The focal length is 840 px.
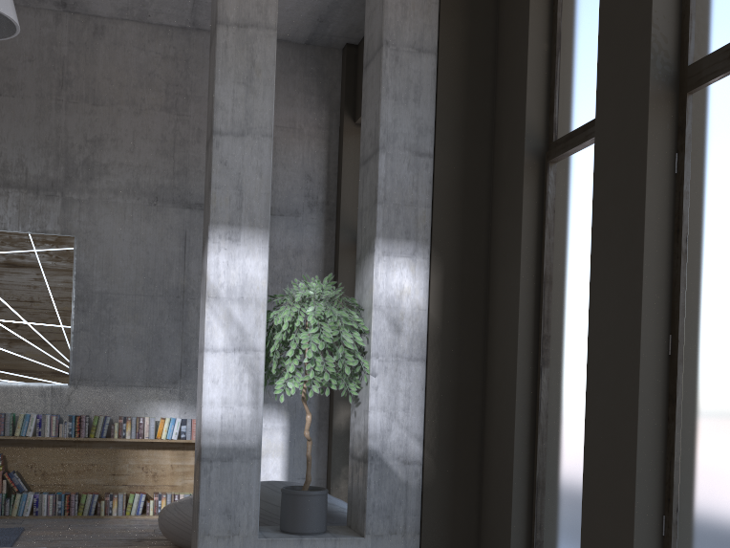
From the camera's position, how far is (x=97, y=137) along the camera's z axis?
880 centimetres

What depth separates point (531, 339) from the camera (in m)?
5.57

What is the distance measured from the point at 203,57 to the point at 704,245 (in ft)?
21.1

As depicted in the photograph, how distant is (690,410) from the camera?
411 cm

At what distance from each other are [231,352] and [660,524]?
285cm

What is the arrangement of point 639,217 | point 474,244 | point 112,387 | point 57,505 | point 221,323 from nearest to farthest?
point 639,217
point 221,323
point 474,244
point 57,505
point 112,387

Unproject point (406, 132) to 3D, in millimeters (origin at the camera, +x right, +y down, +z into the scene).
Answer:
(287, -974, 6048)

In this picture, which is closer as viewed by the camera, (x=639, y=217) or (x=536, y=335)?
(x=639, y=217)

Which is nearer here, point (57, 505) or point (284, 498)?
point (284, 498)

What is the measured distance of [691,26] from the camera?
4.43 m

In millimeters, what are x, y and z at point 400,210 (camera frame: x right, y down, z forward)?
(248, -430, 5967)

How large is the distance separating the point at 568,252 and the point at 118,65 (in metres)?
5.60

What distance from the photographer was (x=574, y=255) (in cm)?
535

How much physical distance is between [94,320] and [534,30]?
520cm

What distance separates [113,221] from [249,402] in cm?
396

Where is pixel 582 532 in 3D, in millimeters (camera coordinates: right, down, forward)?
(1208, 1427, 4549)

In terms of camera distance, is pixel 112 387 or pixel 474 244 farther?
pixel 112 387

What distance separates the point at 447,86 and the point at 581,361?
2.24 meters

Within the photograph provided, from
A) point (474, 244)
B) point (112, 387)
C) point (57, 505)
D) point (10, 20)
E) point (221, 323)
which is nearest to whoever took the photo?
point (10, 20)

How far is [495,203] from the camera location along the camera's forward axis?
6.09 meters

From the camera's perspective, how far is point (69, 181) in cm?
867

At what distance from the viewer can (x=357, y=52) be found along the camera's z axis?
9.49m

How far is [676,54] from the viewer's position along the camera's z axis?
176 inches
